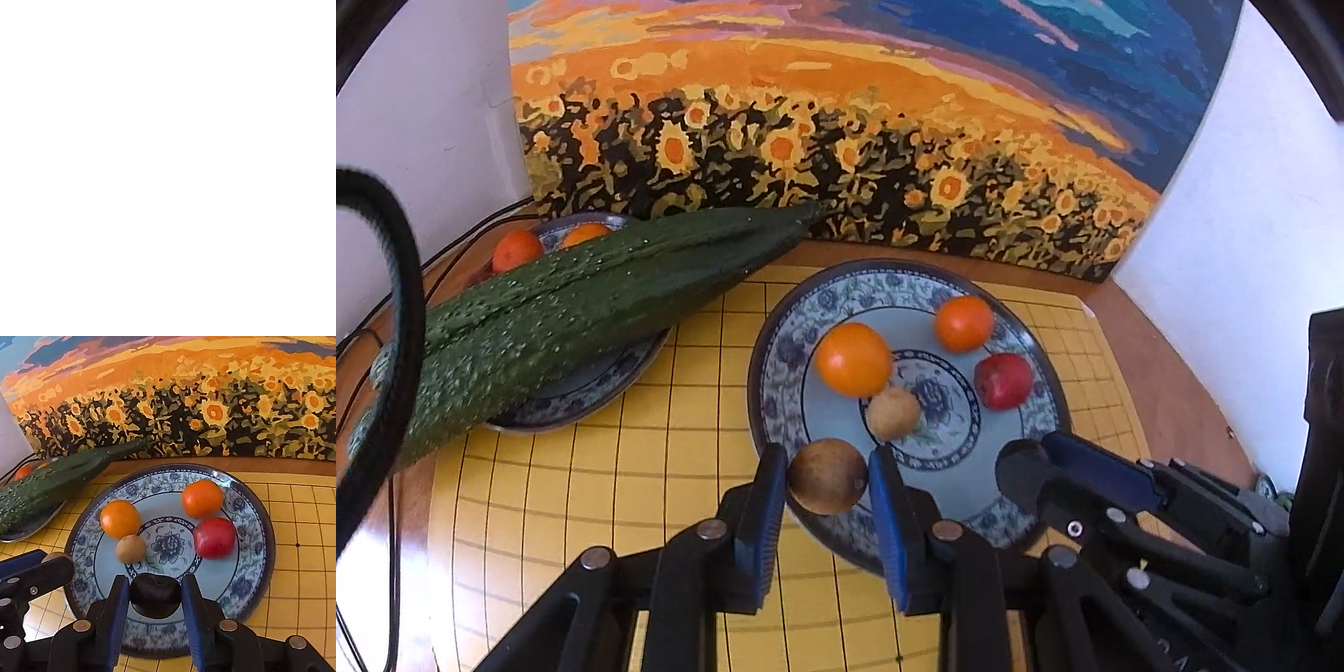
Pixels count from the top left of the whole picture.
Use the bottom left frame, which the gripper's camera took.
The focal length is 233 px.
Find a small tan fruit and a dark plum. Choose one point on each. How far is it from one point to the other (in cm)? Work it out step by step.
Small tan fruit: at (130, 548), depth ≈ 17.9 cm
Dark plum: at (156, 596), depth ≈ 11.6 cm
Gap across the image ≈ 2.7 cm
Depth gap = 17.9 − 11.6 = 6.3 cm
Distance = √(gap across the image² + depth gap²) = √(2.7² + 6.3²) = 6.9 cm
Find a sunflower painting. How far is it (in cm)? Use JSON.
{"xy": [193, 380], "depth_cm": 19.0}
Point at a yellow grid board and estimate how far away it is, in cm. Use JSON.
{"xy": [325, 570], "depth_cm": 14.4}
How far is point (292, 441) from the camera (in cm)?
20.6
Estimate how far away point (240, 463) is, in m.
0.239
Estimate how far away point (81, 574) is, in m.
0.192
